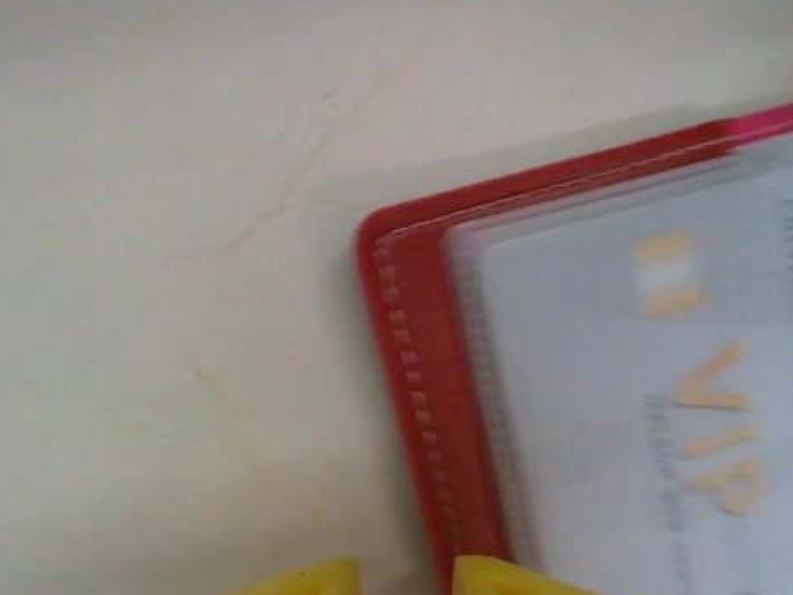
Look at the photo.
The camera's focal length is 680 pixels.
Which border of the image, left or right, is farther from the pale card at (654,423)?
left
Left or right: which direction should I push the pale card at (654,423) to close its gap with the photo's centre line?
left
